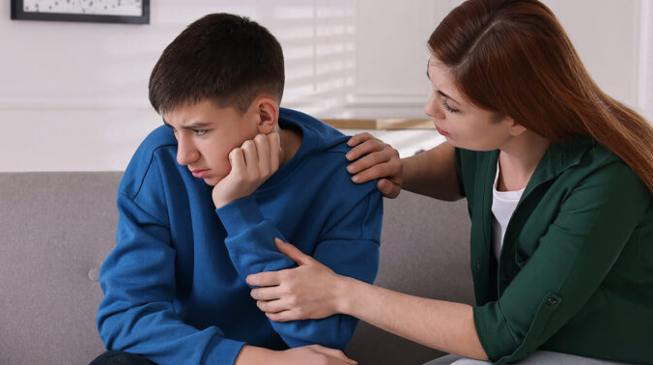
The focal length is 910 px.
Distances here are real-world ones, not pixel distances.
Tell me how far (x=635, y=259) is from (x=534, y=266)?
0.17m

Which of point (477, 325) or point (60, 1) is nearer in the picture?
point (477, 325)

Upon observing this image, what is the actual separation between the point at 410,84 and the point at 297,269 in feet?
7.71

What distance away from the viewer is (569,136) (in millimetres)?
1367

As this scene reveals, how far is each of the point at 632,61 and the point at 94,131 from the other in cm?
195

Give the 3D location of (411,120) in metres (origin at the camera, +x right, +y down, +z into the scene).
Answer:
(0.29, -0.21, 3.15)

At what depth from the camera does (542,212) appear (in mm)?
1340

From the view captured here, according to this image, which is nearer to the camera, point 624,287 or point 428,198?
point 624,287

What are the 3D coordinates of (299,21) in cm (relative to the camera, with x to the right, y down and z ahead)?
(-10, -61, 350)

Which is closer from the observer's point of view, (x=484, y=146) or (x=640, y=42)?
(x=484, y=146)

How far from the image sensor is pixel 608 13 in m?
3.34

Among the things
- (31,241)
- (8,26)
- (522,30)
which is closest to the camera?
(522,30)

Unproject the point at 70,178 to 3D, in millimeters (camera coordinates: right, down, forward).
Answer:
(-555, -10, 1954)

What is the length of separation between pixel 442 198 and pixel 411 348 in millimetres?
350

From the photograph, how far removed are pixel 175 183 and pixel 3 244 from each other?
1.83ft

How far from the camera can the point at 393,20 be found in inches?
142

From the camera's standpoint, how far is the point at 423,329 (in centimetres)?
133

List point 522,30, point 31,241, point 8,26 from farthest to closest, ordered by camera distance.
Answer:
point 8,26 > point 31,241 > point 522,30

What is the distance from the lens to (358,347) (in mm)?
1851

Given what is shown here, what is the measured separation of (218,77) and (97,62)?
76.3 inches

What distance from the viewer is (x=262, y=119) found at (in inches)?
58.2

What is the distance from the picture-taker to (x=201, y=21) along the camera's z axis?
4.92ft

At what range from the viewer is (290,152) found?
157 centimetres
